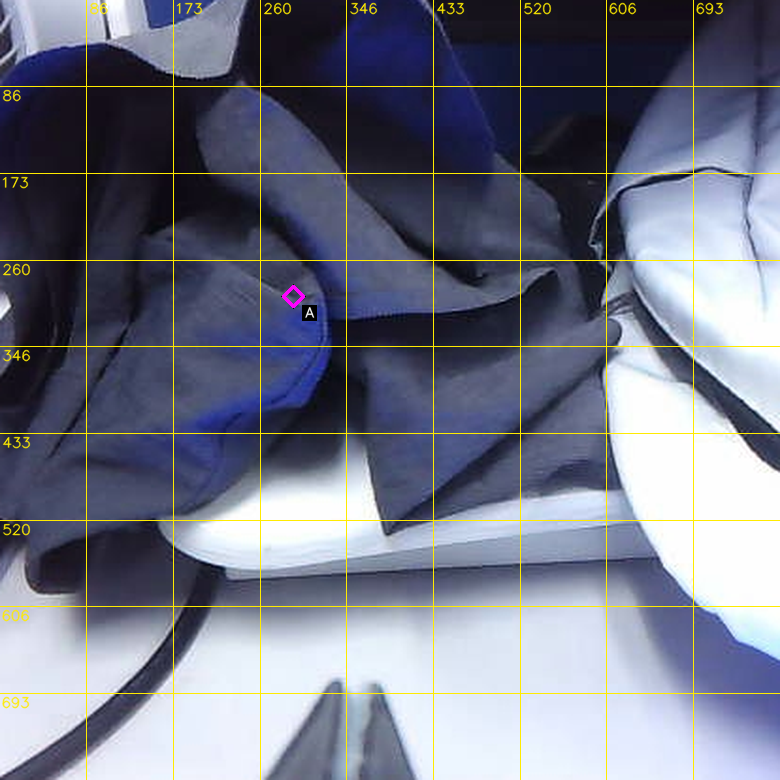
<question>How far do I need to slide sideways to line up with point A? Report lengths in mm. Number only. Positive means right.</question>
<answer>-44</answer>
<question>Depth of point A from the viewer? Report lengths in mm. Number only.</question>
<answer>303</answer>
